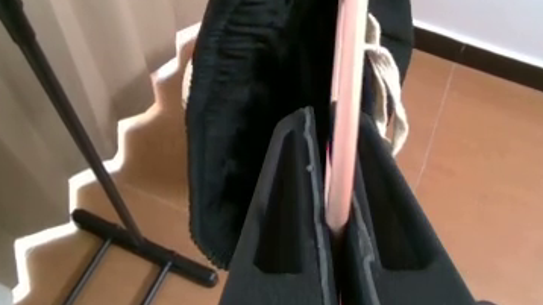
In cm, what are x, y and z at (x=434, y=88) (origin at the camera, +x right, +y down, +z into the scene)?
(54.2, -21.4, 161.3)

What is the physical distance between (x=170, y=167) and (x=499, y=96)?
107.5 cm

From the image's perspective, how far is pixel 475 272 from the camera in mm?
1269

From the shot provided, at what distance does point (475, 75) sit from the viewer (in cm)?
163.1

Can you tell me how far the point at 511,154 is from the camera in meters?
1.460

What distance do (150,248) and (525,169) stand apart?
1093mm

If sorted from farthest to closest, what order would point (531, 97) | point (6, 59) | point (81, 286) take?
point (531, 97)
point (81, 286)
point (6, 59)

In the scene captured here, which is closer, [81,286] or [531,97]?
[81,286]

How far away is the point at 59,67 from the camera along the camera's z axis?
966 mm

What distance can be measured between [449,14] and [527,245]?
774 mm

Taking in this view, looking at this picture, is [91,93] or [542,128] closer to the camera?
[91,93]

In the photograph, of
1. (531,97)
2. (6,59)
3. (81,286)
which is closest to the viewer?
(6,59)

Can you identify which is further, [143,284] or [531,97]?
[531,97]

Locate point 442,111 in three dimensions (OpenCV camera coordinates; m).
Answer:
(0.549, -0.134, 1.562)

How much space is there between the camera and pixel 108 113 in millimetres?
1159

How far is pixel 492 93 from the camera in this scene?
1587mm

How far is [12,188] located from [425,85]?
4.095 feet

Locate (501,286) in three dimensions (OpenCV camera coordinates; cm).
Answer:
(59.3, 34.5, 124.7)

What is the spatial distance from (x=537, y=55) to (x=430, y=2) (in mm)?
384

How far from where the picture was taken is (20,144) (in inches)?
39.87

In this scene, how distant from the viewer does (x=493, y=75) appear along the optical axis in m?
1.626

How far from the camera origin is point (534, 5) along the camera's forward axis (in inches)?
55.54

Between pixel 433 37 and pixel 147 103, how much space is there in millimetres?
997
